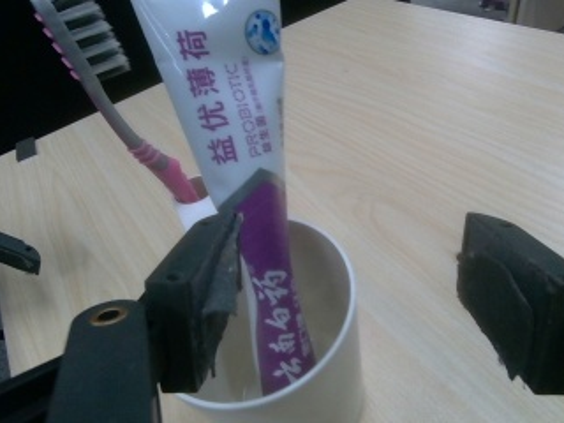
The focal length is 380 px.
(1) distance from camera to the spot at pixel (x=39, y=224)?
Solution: approximately 35.1 cm
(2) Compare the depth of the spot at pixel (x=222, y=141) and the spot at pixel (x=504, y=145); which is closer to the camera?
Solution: the spot at pixel (x=222, y=141)
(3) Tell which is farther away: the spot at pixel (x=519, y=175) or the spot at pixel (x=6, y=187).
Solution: the spot at pixel (x=6, y=187)
